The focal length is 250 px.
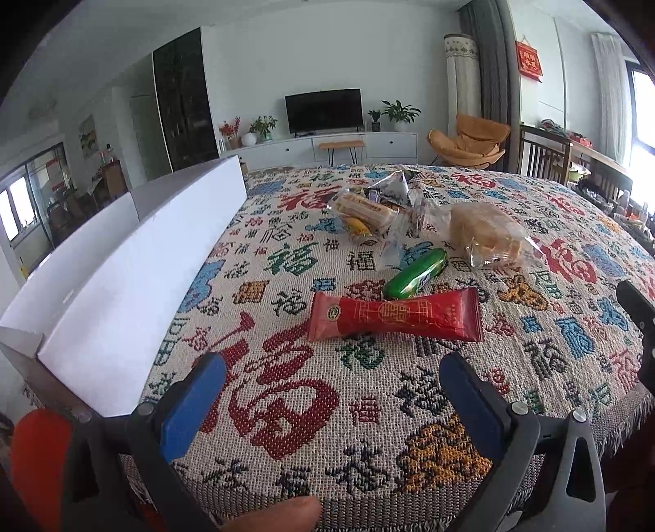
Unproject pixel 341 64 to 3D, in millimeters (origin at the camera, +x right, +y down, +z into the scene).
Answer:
(119, -2412, 2030)

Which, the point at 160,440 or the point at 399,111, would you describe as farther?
the point at 399,111

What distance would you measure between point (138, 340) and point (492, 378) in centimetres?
28.5

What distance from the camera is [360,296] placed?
0.227 meters

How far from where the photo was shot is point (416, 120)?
232.7cm

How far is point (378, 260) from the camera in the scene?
0.267 meters

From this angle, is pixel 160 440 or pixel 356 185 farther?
pixel 356 185

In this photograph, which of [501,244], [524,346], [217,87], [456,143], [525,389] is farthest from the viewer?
[217,87]

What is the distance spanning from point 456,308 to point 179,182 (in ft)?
1.790

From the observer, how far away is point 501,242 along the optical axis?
20.9 cm

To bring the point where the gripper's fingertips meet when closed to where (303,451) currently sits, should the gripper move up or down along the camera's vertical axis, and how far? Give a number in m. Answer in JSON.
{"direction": "down", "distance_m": 0.067}

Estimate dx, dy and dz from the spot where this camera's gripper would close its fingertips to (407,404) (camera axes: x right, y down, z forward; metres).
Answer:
(0.050, 0.044, 0.013)

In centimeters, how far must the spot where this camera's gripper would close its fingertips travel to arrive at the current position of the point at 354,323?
5.0

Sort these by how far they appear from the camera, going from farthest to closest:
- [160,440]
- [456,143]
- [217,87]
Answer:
[217,87] → [456,143] → [160,440]

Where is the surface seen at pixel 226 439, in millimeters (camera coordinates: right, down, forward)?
(-69, 105, 133)

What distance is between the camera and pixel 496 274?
0.753 feet

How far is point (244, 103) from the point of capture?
7.675 feet

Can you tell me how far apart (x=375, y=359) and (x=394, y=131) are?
9.615 feet

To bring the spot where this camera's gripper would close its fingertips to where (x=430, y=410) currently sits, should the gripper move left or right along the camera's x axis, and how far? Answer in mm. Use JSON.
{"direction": "right", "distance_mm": 64}

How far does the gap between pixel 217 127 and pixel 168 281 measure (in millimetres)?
3185

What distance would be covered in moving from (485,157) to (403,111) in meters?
1.271

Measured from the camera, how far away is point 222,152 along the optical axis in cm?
265.2

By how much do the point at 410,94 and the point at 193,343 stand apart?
10.116 ft

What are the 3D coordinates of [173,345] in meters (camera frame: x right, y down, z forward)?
(-0.149, 0.060, 0.201)

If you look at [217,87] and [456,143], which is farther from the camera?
[217,87]

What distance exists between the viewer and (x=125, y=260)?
0.163m

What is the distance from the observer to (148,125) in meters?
2.400
